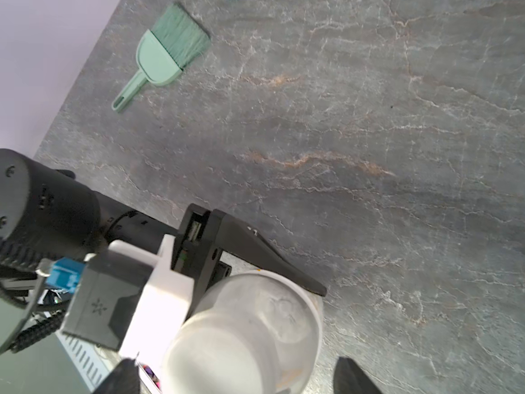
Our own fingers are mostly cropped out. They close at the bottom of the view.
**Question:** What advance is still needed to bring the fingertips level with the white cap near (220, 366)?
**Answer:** 8 mm

